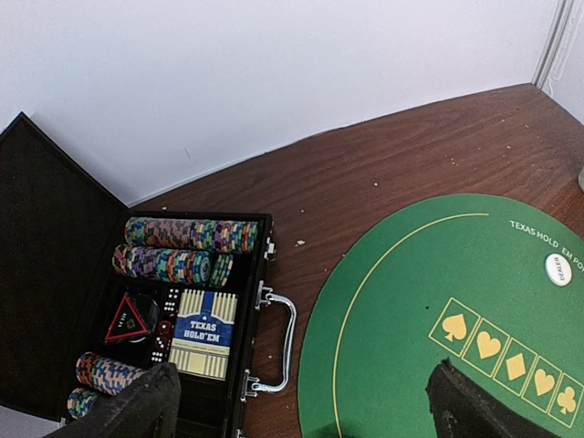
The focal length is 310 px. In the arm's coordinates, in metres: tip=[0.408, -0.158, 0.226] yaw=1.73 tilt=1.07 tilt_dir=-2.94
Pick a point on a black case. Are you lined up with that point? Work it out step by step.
Black case: at (61, 223)
Spot straight below the gripper: (322, 410)
Offset right in the picture ≈ -0.297 m
Offset up in the picture ≈ 0.161 m
Picture right, in the arm's axes = (cos(yaw), sin(yaw)) = (cos(1.73), sin(1.73)) = (-0.159, 0.987)
Picture up, in the arm's axes = (-sin(yaw), cos(yaw)) = (-0.987, -0.159)
Move = offset right × picture right + offset up × picture up = -0.297 × (-0.159, 0.987) + 0.161 × (-0.987, -0.159) = (-0.112, -0.319) m
Target = tip + move = (0.408, -0.158) + (-0.112, -0.319) = (0.296, -0.477) m
Distance to move = √((-0.112)² + (-0.319)²) = 0.338 m
Lined up (within 0.02 m)? 0.338 ≥ 0.02, so no
